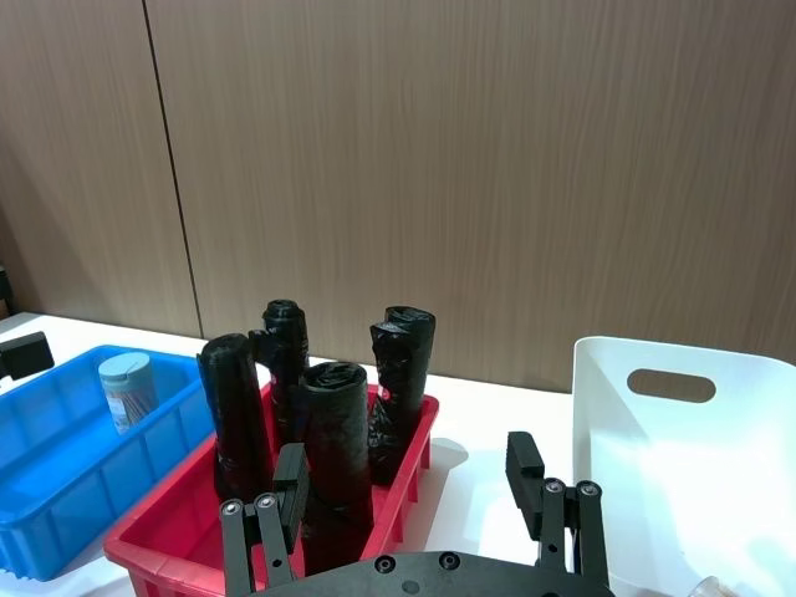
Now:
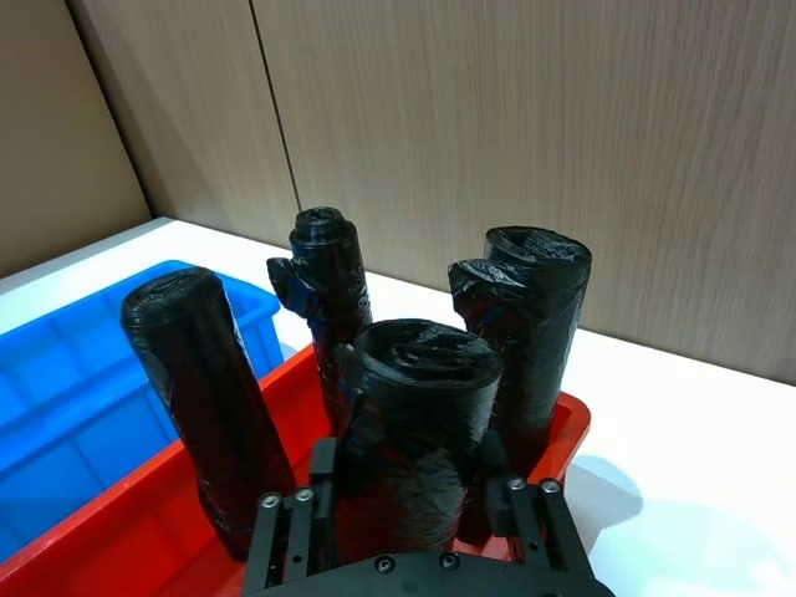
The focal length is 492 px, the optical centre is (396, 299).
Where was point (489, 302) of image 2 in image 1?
[391, 343]
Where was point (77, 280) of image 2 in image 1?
out of view
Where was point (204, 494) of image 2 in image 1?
[224, 478]
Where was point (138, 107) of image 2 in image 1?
[17, 211]
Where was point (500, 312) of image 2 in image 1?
[397, 347]
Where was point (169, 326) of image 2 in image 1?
[232, 363]
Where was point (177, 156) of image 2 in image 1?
[59, 256]
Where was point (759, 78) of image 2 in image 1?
[494, 233]
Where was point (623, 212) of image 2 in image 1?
[438, 298]
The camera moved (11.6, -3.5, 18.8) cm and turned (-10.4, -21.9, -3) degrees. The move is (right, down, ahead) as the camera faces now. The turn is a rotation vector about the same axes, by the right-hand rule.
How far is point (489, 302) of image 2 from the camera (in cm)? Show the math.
In image 1: (391, 343)
Lens distortion: small
With the camera's turn undone = (391, 343) rotated by (10.4, 21.9, 3) degrees = (588, 257)
Shift in x = 588 − 489 = 99 px
Pixels from centre = 588 − 396 = 192 px
Depth = (focal length × move right − pixels from centre × move ahead) / shift = (492 × 11.6 − 192 × 18.8) / 99 = (5707.2 − 3609.6) / 99 = 2097.6 / 99 = 21.2 cm
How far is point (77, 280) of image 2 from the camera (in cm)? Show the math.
In image 1: out of view, so can't triangulate
Depth ≈ 66.7 cm
